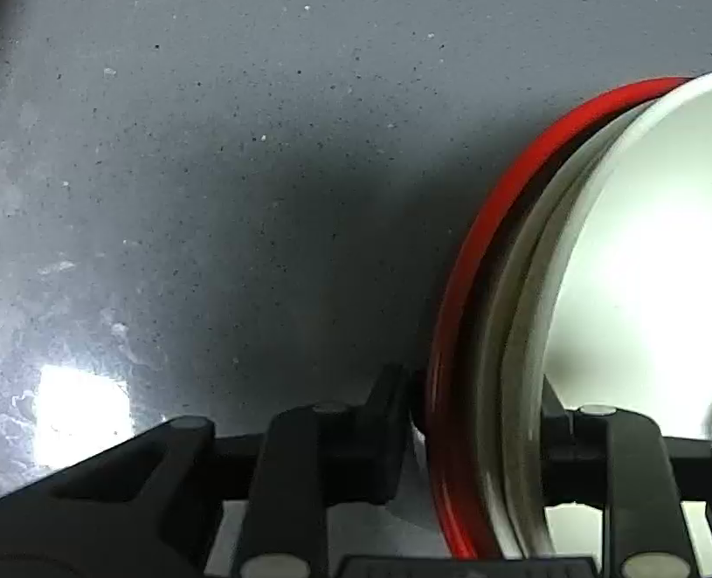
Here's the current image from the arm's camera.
Q: The spot at pixel (501, 42) is how far from the camera? [m] Roughly is fine.
A: It's 0.21 m away.
Q: So how far away from us is the spot at pixel (46, 9) in this picture? [m] Roughly is fine.
A: Maybe 0.18 m.
Q: camera to the spot at pixel (425, 203) distance pls
[m] Roughly is fine.
A: 0.21 m from the camera.
Q: Checking: how far is the spot at pixel (167, 220) from my camera right now? [m] Roughly is fine.
A: Estimated at 0.19 m.
Q: Is the spot at pixel (471, 160) less than 0.094 m from the camera?
A: no
Q: So is the spot at pixel (97, 405) further from the camera than 0.084 m, would you say?
A: yes
Q: Estimate the distance between the camera and the spot at pixel (330, 397). [m] Roughly is fine.
A: About 0.20 m.
